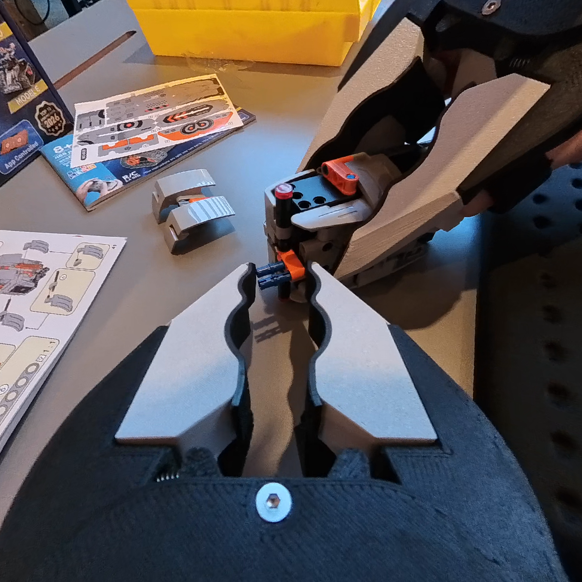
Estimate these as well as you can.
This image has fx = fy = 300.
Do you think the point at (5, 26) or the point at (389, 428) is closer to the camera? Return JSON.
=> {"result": "point at (389, 428)"}
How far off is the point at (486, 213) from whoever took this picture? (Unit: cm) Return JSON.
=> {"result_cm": 21.5}
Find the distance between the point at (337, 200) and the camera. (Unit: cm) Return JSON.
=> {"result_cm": 14.2}
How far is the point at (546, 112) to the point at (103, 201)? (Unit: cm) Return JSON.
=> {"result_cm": 29.0}
